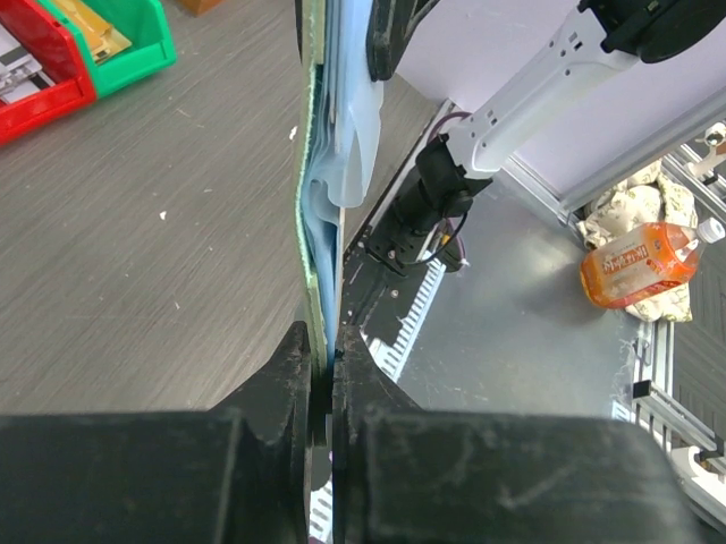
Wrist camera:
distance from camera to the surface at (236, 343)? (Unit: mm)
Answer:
Around 505 mm
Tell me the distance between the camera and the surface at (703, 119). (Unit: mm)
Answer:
Around 751 mm
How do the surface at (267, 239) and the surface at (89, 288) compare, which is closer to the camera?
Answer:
The surface at (89, 288)
